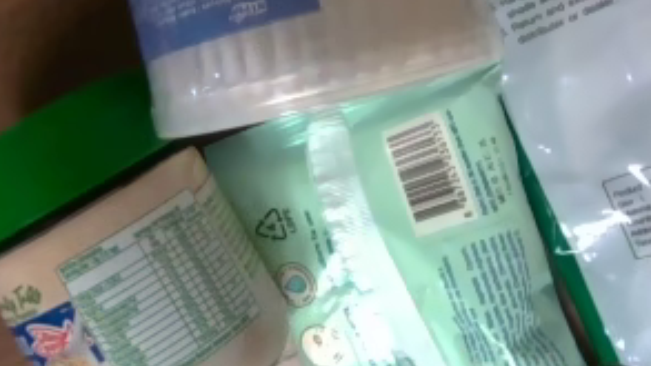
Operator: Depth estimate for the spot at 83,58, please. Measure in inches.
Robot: approx. 8.4 in
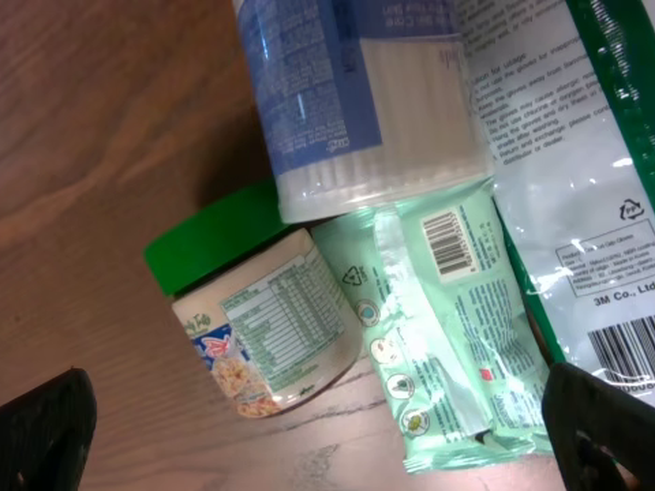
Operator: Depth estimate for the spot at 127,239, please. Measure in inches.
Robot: approx. 9.6 in
